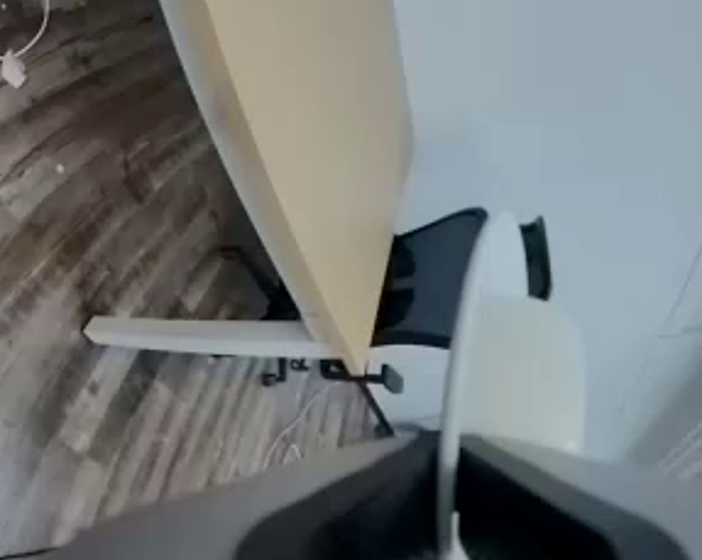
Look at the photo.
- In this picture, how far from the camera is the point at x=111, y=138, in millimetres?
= 878
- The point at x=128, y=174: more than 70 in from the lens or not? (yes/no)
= no
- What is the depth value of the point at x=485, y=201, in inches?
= 55.4
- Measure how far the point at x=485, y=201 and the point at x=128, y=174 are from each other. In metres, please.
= 1.243
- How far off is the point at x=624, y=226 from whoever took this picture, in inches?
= 52.4
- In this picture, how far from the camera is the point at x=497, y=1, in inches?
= 35.8
